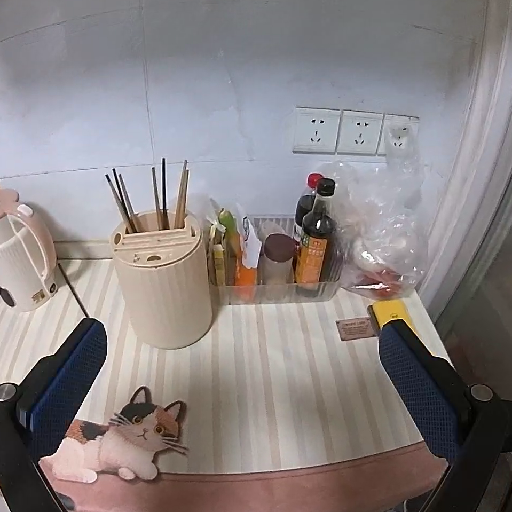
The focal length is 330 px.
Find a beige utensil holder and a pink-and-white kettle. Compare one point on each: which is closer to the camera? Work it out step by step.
Beige utensil holder: pixel (163, 275), depth ≈ 42.6 cm
Pink-and-white kettle: pixel (14, 246), depth ≈ 49.4 cm
Depths: 42.6 < 49.4
Answer: beige utensil holder
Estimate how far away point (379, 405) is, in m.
0.437
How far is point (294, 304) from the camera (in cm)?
61.6
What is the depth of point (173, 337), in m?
0.504
